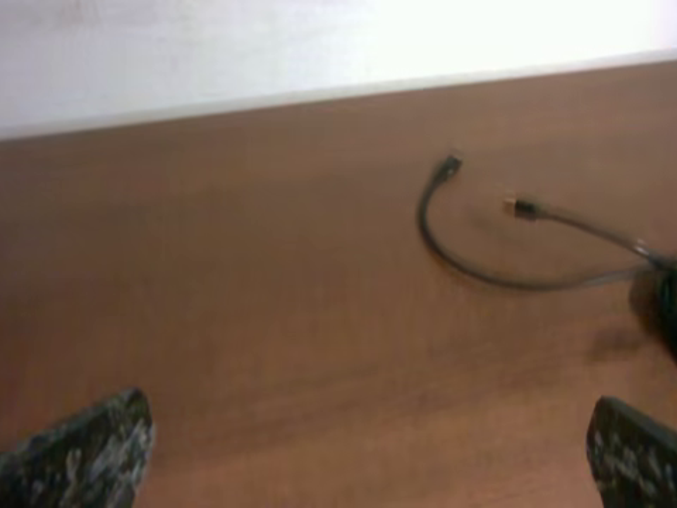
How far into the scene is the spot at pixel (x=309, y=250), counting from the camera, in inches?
around 16.2 in
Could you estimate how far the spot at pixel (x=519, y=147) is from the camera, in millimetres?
around 496 mm
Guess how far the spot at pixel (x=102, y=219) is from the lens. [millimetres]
around 458 mm
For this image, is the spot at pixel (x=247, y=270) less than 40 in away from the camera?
yes
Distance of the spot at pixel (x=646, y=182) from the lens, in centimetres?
around 44.4 cm
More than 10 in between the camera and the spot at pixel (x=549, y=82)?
yes
